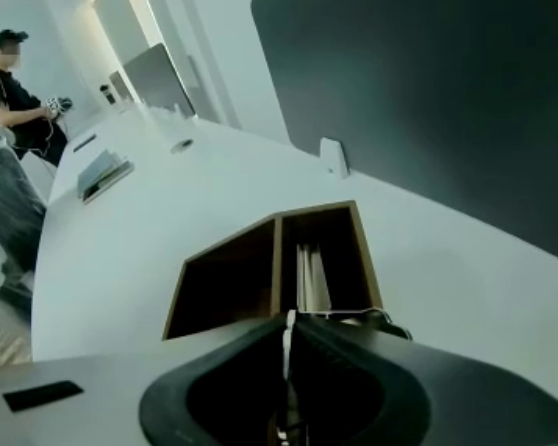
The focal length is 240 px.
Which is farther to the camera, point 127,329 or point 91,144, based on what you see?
point 91,144

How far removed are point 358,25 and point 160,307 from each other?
39.3 centimetres

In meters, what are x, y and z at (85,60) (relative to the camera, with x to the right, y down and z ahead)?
(-1.908, -1.519, 1.604)

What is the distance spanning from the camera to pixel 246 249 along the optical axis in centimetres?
20.4

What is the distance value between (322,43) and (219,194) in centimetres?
28.4

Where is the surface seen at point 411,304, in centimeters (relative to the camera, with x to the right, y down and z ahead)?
(12.8, 8.1, 20.8)

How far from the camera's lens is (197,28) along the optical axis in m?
0.490

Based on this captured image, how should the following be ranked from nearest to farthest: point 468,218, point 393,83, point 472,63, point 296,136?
point 472,63 → point 393,83 → point 468,218 → point 296,136

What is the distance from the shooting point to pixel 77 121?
1.871 metres

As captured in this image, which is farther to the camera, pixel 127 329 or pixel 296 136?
pixel 296 136

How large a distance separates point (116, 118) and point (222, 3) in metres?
1.228

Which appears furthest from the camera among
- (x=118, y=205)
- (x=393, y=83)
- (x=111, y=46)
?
(x=111, y=46)

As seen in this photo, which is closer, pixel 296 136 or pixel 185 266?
pixel 185 266

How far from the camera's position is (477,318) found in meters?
0.176

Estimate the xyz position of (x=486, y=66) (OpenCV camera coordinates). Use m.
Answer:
(0.158, -0.115, 0.119)

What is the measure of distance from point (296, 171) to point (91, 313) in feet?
1.328

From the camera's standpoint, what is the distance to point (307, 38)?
0.716 ft

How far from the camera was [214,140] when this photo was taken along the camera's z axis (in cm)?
55.2

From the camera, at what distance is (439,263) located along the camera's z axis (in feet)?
0.723

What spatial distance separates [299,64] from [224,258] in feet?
0.807

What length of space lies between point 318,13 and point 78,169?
1052 millimetres

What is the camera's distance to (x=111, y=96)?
189.4 cm

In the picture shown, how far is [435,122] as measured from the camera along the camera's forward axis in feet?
0.619
